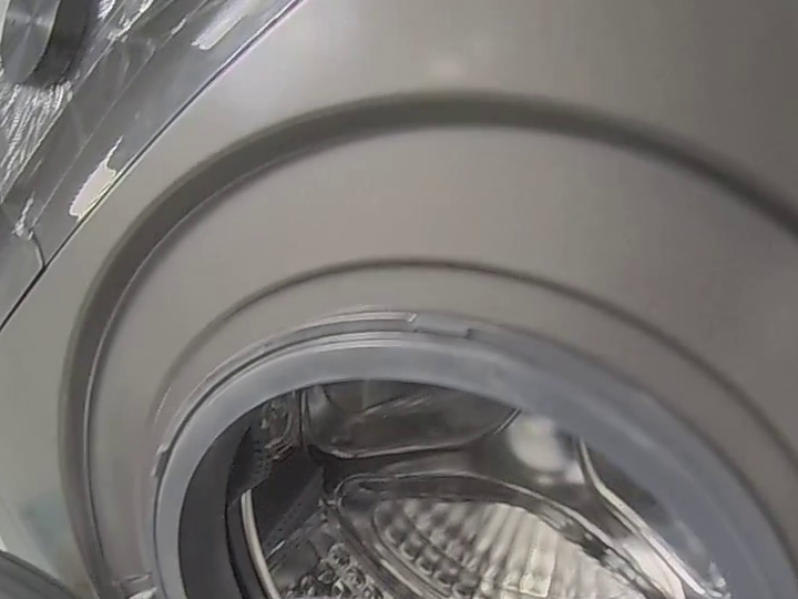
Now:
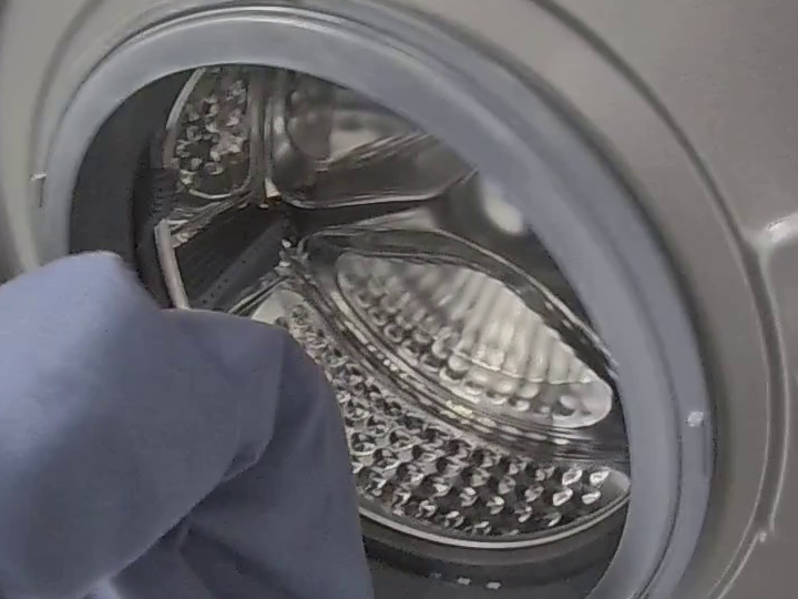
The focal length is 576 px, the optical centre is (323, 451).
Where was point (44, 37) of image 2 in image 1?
[179, 329]
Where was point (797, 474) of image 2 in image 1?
out of view
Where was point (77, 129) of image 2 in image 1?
[210, 419]
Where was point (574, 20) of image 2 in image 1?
[692, 352]
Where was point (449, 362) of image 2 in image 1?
[489, 592]
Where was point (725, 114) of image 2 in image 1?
out of view
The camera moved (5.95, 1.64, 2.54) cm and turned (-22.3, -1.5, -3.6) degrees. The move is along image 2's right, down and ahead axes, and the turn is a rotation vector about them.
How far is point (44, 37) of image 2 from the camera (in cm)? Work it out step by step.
Same point in image 1: (179, 329)
Lens distortion: too large to triangulate
Estimated depth ≈ 18.4 cm
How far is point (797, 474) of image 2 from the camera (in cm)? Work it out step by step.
Same point in image 1: out of view, so can't triangulate
Estimated depth ≈ 12.5 cm
